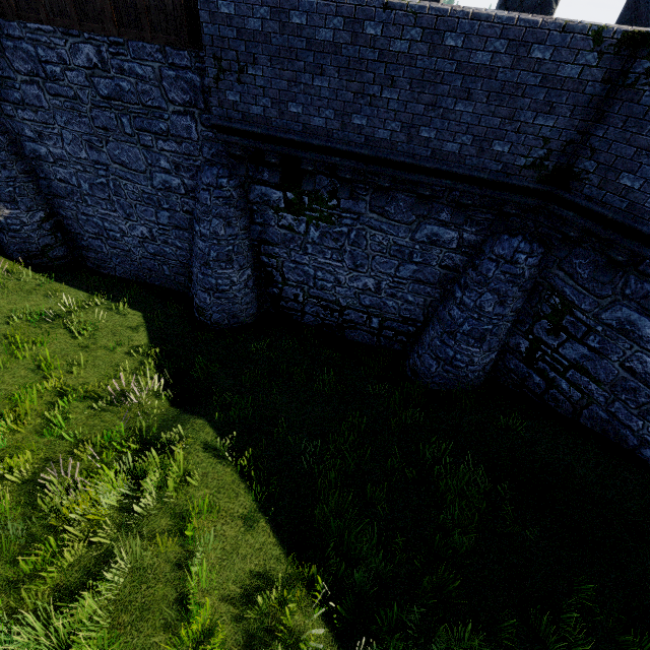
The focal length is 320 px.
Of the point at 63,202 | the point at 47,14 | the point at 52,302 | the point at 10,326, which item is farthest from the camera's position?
the point at 63,202

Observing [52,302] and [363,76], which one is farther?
[52,302]

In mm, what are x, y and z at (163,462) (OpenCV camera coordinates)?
(-3368, 2862, 6758)

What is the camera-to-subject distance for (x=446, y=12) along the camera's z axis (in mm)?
5734

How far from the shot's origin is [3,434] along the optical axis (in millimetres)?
7000

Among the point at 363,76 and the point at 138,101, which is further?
the point at 138,101

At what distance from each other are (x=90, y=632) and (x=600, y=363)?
10373mm

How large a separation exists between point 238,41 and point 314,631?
10.5 meters

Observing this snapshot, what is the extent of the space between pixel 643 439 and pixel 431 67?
893cm

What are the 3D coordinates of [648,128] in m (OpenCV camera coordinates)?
(5.42, -3.29, 5.44)

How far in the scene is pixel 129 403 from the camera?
28.3 ft

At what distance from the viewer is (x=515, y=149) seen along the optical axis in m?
6.68

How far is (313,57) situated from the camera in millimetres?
6719

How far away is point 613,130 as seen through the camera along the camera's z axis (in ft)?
19.1

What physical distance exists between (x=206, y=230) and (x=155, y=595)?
8.58 metres

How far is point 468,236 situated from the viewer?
8.54 m

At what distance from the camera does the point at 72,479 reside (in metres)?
6.40

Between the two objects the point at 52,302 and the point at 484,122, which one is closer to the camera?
the point at 484,122

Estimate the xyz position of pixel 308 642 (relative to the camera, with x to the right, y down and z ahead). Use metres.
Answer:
(-0.24, 4.57, 4.68)

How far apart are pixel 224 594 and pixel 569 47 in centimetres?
1057

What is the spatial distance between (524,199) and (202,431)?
29.6 ft

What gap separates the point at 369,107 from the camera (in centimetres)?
697

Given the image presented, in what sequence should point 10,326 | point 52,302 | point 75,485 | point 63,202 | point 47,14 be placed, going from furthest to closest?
point 63,202, point 52,302, point 10,326, point 47,14, point 75,485
